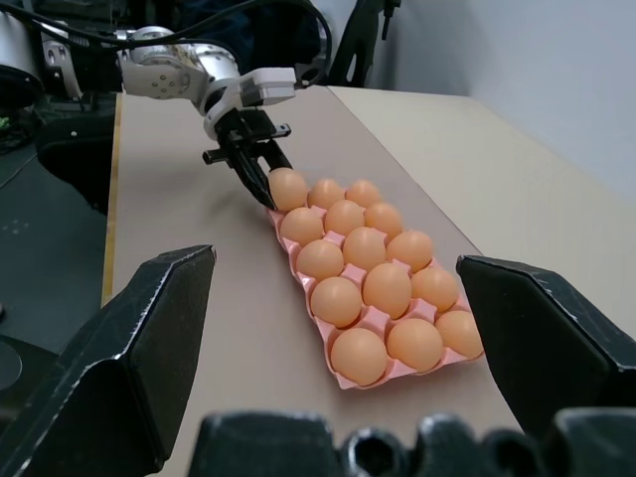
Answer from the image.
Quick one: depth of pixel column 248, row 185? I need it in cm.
38.7 cm
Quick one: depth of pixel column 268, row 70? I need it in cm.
35.9 cm
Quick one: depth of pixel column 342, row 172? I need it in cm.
53.0 cm
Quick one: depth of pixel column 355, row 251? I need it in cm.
33.9 cm
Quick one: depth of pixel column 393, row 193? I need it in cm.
50.8 cm
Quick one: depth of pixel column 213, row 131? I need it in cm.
39.6 cm
